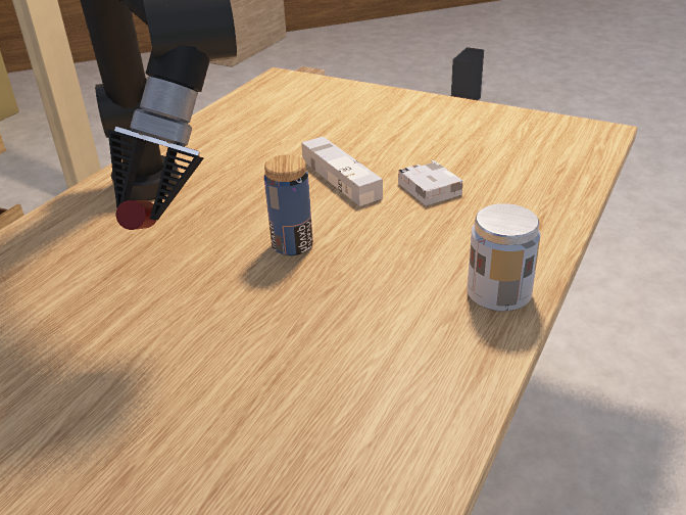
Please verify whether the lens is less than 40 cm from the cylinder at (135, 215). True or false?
False

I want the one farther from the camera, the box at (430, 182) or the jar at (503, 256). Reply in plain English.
Probably the box.

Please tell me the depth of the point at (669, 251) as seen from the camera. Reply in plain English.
It's roughly 230.5 cm from the lens.

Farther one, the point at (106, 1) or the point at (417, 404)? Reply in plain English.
Looks like the point at (106, 1).

